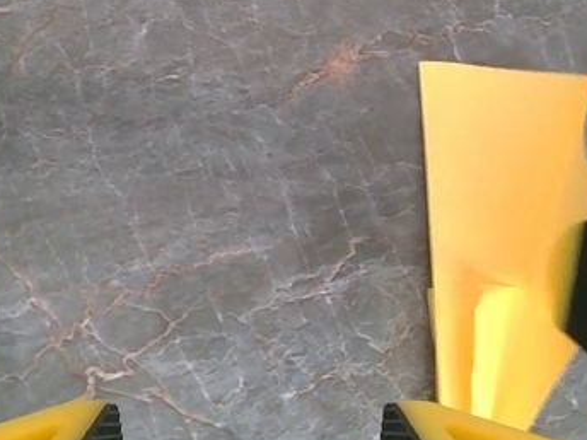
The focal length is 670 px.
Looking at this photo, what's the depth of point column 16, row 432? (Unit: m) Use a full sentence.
The z-distance from the camera to point column 16, row 432 is 0.078 m.
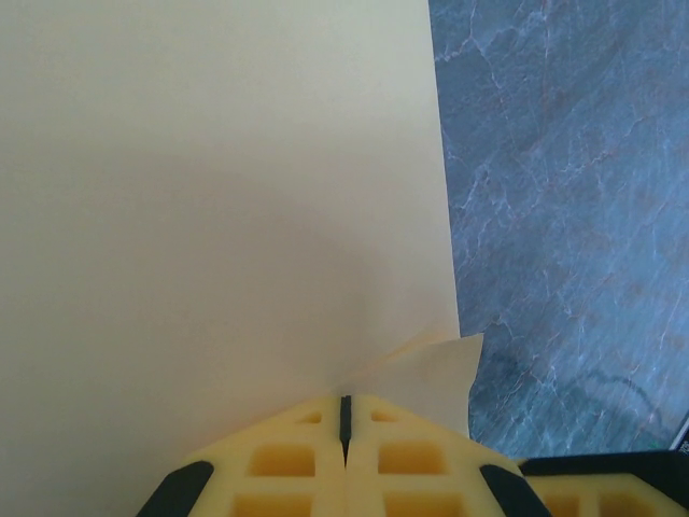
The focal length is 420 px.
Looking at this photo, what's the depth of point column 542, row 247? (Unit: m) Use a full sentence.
The z-distance from the camera to point column 542, row 247 is 0.137 m.
